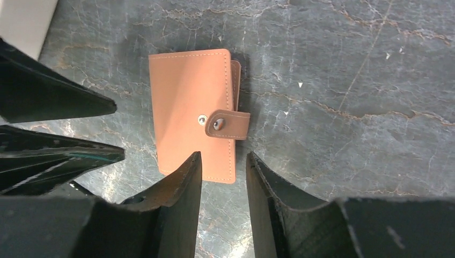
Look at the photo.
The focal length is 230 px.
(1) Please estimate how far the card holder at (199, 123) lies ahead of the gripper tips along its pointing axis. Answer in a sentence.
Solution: For the fingertips to be even with the card holder at (199, 123), the arm must advance 0.039 meters.
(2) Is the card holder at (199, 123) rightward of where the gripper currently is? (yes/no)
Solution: No
